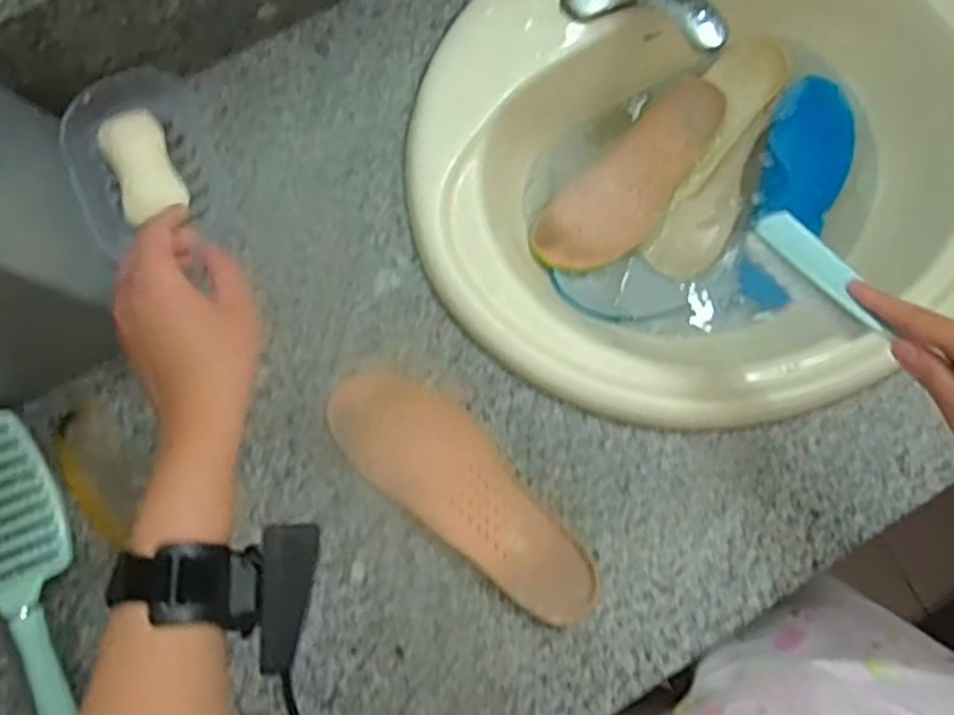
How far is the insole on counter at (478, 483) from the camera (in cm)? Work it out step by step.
Opposite edges: (347, 375), (589, 616)
Actual size ≈ 25.3 cm
Apparent size = √((589 − 347)² + (616 − 375)²) = 342 px
Focal length ≈ 790 px
Depth = focal length × actual size ÷ apparent size = 790 × 25.3 ÷ 342 = 58.4 cm
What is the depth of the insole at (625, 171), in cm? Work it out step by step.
Opposite edges: (547, 268), (724, 95)
Actual size ≈ 22.9 cm
Apparent size = √((724 − 547)² + (268 − 95)²) = 248 px
Depth = focal length × actual size ÷ apparent size = 790 × 22.9 ÷ 248 = 72.9 cm
